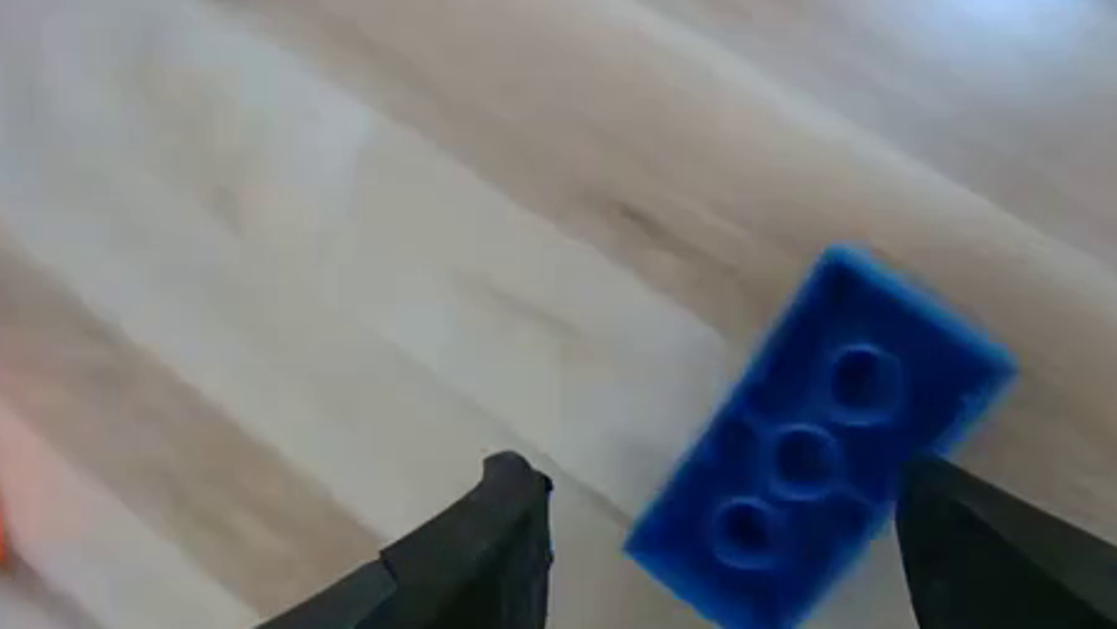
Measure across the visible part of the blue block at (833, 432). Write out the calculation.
Physical size ≈ 6.5 cm
Endpoints: (705, 618), (928, 298)
Size in pixels = √((928 − 705)² + (618 − 298)²) = 390 px
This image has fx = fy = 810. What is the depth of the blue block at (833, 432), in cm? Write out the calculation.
Depth = focal length × physical size / size in pixels = 810 × 6.5 / 390 = 13.5 cm
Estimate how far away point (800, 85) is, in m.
0.136
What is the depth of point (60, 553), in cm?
23.5
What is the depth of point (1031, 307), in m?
0.131
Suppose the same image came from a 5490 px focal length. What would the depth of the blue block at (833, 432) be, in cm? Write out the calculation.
Depth = focal length × physical size / size in pixels = 5490 × 6.5 / 390 = 91.5 cm
